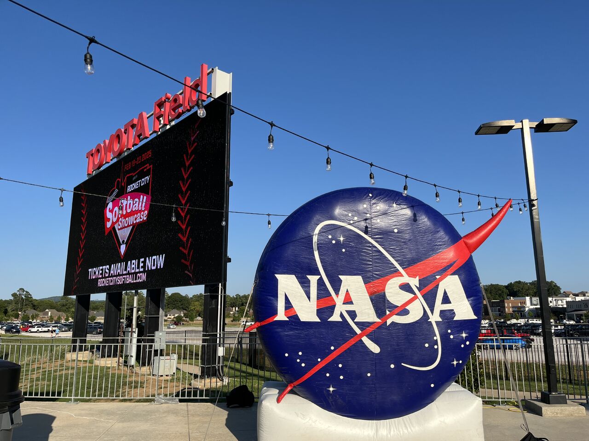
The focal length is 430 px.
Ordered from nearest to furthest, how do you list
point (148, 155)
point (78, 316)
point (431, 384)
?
point (431, 384) < point (148, 155) < point (78, 316)

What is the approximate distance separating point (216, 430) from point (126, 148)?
14.3 m

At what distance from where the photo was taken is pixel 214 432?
6496mm

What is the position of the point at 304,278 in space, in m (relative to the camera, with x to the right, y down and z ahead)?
(0.13, 0.70, 5.24)

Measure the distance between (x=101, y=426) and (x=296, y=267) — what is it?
14.5 feet

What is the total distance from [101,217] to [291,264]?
1579cm

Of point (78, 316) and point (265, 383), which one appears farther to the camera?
point (78, 316)

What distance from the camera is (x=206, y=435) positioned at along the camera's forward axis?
249 inches

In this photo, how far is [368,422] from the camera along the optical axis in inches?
203

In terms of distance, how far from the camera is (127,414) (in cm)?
759

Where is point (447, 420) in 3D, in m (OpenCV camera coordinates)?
(1.85, 2.42, 5.20)

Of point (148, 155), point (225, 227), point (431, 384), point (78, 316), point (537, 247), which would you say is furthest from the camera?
point (78, 316)

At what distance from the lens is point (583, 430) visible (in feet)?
21.6

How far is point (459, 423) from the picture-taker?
17.0ft

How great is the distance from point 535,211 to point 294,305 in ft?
18.9

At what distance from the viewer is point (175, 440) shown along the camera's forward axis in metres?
6.10

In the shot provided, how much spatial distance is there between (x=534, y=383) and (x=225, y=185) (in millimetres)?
11937

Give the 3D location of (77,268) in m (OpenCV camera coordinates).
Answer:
(-10.18, 2.25, 20.16)

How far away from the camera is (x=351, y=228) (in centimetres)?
539

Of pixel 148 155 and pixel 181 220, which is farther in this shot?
pixel 148 155

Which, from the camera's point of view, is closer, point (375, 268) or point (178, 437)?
point (375, 268)

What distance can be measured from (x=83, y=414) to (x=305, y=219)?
18.5 ft

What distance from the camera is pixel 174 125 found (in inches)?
584
